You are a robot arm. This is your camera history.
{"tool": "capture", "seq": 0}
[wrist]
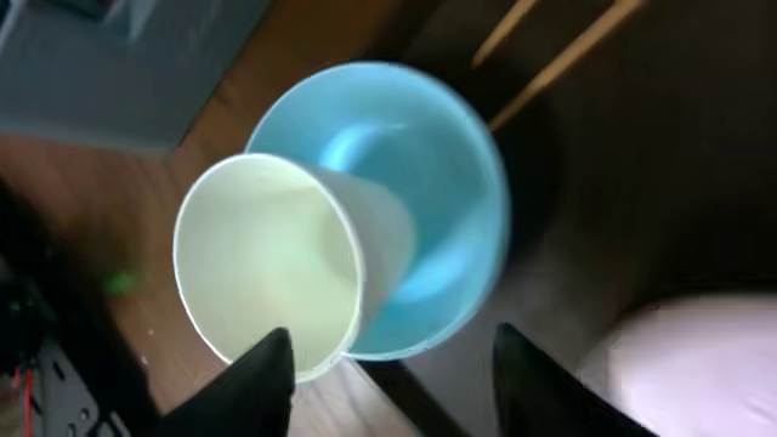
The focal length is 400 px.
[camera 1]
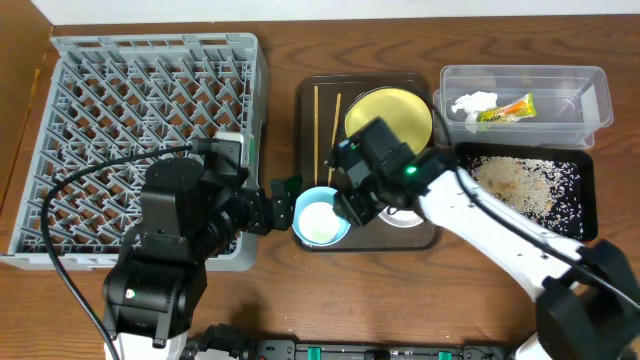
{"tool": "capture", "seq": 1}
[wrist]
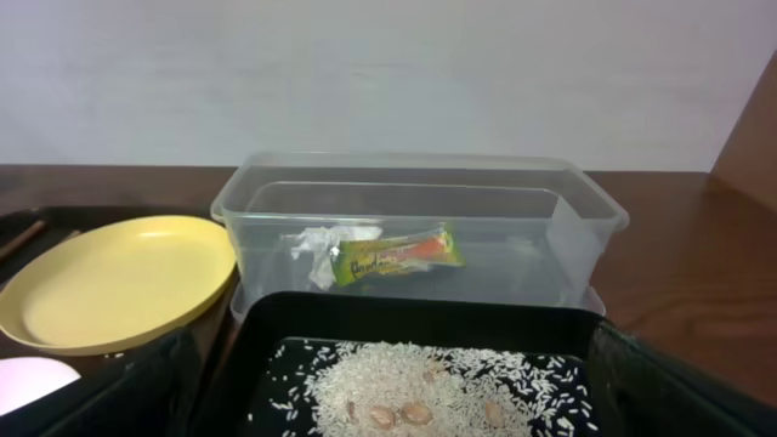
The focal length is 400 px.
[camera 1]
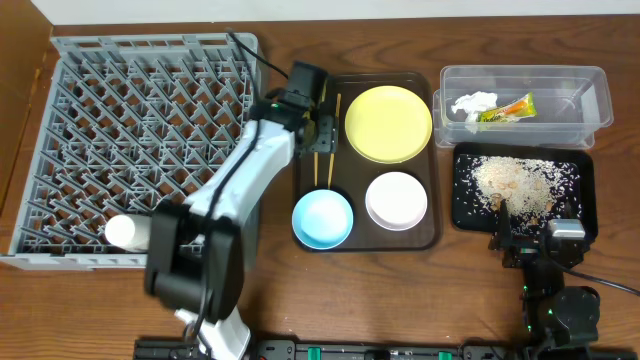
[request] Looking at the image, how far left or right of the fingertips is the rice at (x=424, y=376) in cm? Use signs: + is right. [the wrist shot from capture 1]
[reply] +2.8
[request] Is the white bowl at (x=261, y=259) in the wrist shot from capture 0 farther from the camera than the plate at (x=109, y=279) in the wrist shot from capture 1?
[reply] no
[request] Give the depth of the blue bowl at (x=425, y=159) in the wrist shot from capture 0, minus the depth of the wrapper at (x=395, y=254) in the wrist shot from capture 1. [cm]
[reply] -13.1
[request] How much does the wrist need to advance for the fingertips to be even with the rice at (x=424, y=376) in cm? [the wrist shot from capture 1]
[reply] 14.0
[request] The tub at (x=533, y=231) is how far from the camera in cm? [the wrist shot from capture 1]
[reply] 31.0
